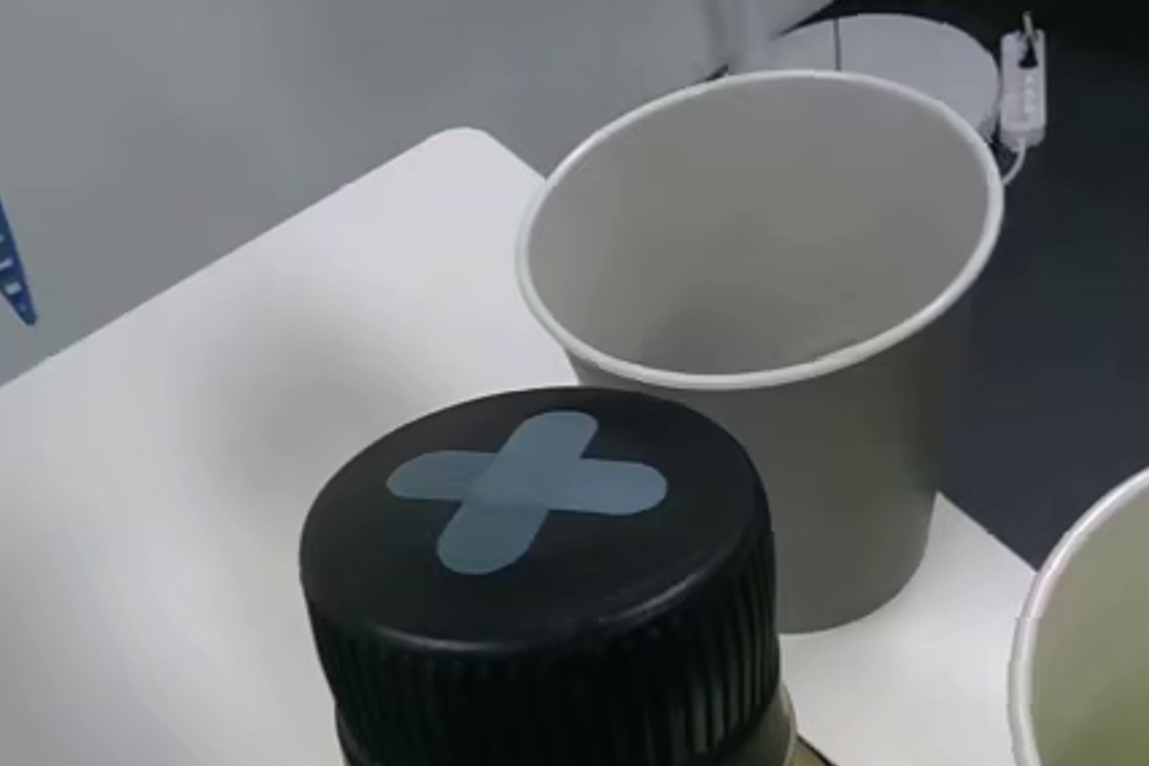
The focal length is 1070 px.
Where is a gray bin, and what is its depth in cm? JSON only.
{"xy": [764, 316], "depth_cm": 62.0}
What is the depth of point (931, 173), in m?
0.493
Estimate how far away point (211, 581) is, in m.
0.713
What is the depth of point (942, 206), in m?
0.493
